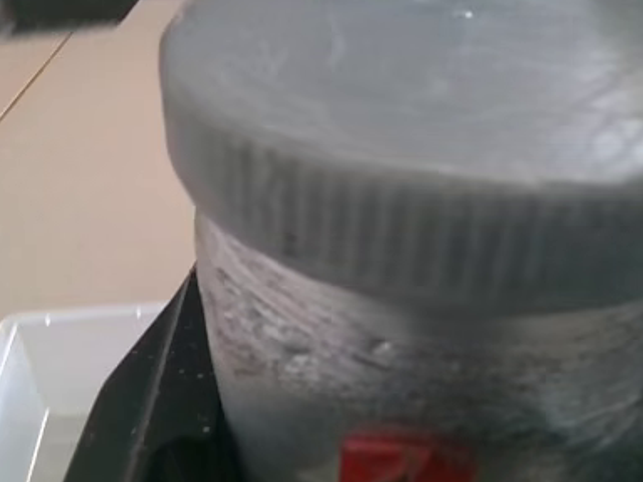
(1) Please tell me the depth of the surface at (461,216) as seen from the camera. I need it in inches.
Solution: About 1.9 inches
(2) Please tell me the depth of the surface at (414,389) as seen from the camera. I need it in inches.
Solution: About 2.2 inches
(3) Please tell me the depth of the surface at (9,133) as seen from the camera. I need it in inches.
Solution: About 18.4 inches
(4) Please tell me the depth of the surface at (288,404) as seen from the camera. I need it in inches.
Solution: About 2.3 inches
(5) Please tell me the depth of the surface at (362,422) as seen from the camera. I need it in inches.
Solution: About 2.2 inches
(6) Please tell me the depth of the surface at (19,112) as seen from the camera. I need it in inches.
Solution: About 19.4 inches
